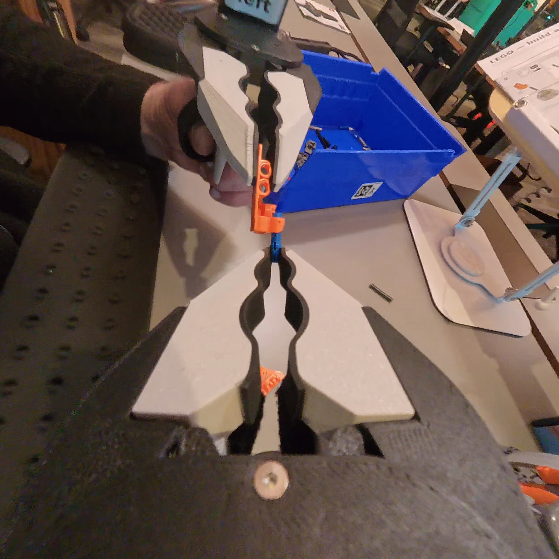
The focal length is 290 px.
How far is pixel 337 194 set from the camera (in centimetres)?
38.4

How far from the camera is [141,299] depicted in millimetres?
237

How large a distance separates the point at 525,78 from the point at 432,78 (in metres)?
2.836

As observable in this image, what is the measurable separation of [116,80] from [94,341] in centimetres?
23.7

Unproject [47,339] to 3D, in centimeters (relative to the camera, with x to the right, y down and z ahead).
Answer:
(-15.7, 4.1, 19.5)

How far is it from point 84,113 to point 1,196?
111 mm

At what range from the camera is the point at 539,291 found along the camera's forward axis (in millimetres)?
483

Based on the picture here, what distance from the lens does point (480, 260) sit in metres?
0.447

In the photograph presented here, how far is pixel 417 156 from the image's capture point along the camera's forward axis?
37.3 cm

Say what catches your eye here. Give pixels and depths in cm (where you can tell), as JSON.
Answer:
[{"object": "blue pin", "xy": [276, 245]}, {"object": "orange bracket", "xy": [258, 204], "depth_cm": 13.5}, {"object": "blue bin", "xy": [378, 142], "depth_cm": 52.5}]

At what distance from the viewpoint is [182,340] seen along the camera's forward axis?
0.265ft

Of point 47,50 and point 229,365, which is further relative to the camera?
point 47,50

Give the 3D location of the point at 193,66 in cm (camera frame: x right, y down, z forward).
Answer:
(-4.5, -11.1, 15.2)

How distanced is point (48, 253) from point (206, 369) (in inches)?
8.93

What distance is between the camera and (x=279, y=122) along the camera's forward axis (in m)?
0.147

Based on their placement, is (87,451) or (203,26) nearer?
(87,451)

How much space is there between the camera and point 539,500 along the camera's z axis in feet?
0.560

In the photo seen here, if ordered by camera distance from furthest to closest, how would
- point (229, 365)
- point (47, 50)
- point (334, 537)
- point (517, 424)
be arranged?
point (517, 424) → point (47, 50) → point (229, 365) → point (334, 537)
